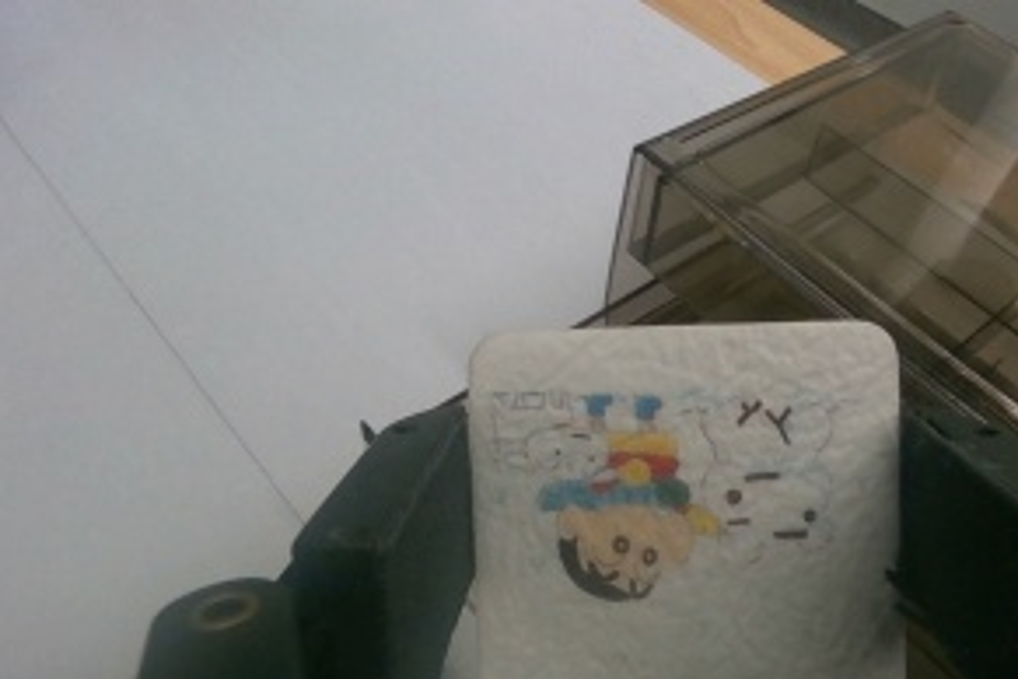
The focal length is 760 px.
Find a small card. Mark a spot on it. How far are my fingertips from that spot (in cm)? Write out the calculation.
Where the fingertips would meet: at (678, 463), depth: about 11.2 cm
Small card: at (683, 446), depth: about 8.7 cm
Ahead = object depth - fingertip depth = 8.7 - 11.2 = -2.5 cm
Right of the fingertips: about -0.1 cm
Down from the fingertips: about -0.3 cm
Straight-line distance = sqrt(ahead^2 + right^2 + down^2) = sqrt((-2.5)^2 + (-0.1)^2 + (-0.3)^2) = 2.5 cm
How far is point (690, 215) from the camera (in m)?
0.176
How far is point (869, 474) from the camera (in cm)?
8.7
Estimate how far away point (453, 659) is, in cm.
20.6
